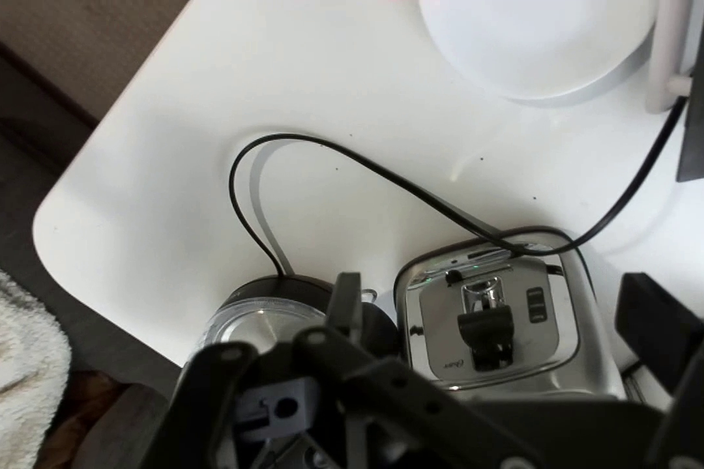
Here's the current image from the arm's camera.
Q: how wide would u say the black lever is
A: 1.3 in
Q: Tell me how far into the scene the black lever sits, measured from the camera.
A: 12.9 in
Q: What distance is the small round black button from the camera at?
A: 16.1 in
Q: How far back from the lens is the shiny chrome toaster?
A: 12.9 in
